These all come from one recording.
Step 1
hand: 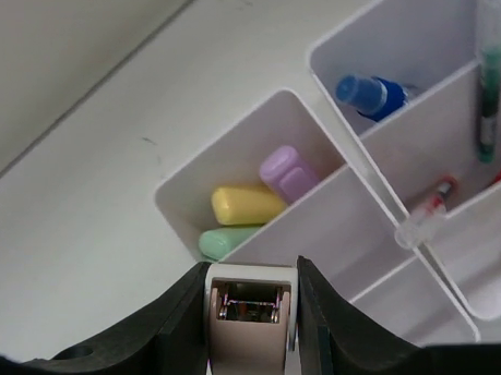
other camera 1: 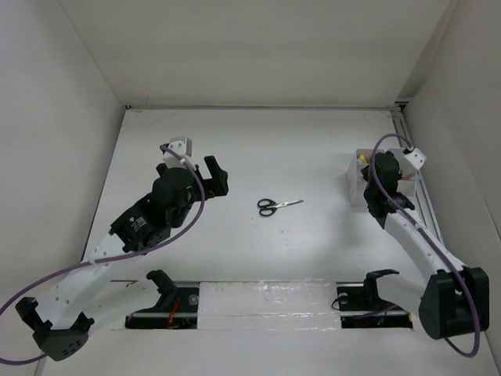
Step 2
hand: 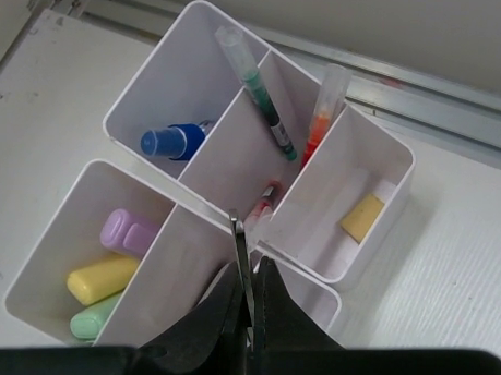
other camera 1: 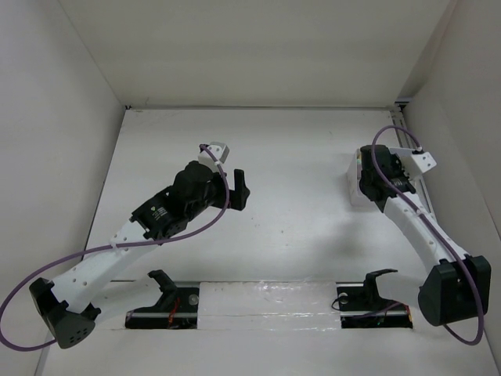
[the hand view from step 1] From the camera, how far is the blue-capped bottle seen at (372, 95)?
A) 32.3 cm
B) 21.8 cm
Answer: B) 21.8 cm
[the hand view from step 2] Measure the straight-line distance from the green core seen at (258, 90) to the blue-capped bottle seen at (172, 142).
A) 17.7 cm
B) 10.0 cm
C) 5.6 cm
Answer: C) 5.6 cm
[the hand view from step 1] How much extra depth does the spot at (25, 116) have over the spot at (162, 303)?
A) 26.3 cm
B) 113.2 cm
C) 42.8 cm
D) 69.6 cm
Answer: C) 42.8 cm
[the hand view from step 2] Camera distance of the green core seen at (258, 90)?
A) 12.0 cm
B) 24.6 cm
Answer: B) 24.6 cm
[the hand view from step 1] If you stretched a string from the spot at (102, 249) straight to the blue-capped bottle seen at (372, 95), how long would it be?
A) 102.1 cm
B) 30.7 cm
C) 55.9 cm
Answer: B) 30.7 cm
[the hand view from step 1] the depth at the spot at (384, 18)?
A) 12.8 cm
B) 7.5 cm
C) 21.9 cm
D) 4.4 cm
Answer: C) 21.9 cm
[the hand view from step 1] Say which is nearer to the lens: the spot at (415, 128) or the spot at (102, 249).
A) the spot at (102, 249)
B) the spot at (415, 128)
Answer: B) the spot at (415, 128)
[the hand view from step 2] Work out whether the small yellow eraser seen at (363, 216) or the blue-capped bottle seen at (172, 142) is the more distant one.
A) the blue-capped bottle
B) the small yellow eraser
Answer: B) the small yellow eraser
